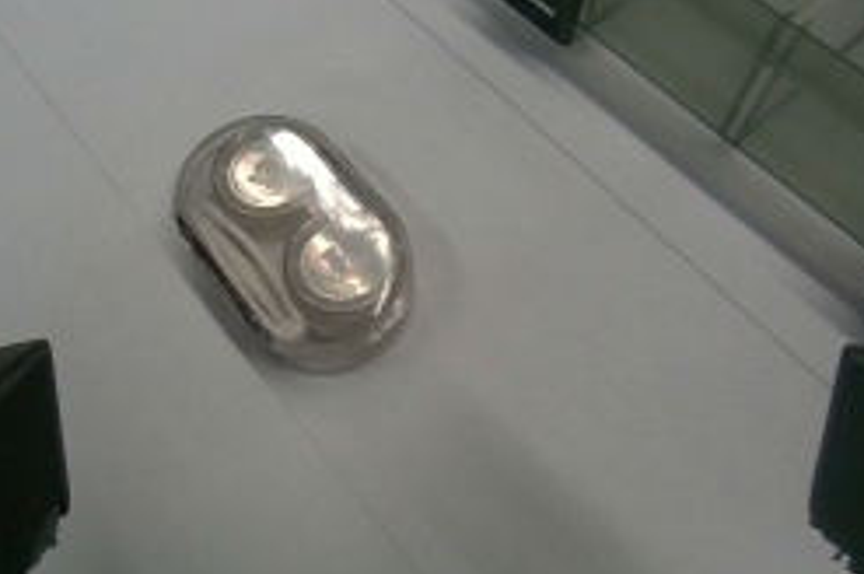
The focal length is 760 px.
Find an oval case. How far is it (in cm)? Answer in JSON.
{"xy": [302, 243], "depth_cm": 16.7}
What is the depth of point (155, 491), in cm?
16.9
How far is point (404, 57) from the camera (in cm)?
20.4
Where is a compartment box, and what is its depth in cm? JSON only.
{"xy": [851, 68], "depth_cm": 13.8}
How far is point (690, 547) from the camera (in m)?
0.153
